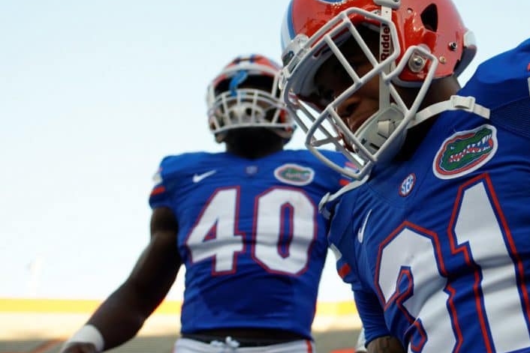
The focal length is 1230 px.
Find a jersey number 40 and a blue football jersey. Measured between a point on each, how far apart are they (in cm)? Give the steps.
Jersey number 40: at (268, 231), depth ≈ 301.3 cm
Blue football jersey: at (248, 236), depth ≈ 300.3 cm
Difference in the image plane ≈ 5.1 cm
Depth difference = 301.3 - 300.3 = 1.0 cm
Distance = sqrt(difference in the image plane^2 + depth difference^2) = sqrt(5.1^2 + 1.0^2) = 5.2 cm
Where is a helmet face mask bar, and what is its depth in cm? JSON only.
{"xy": [390, 98], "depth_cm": 197.0}
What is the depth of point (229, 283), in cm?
294.2
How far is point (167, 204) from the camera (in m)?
3.19
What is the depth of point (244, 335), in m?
2.93
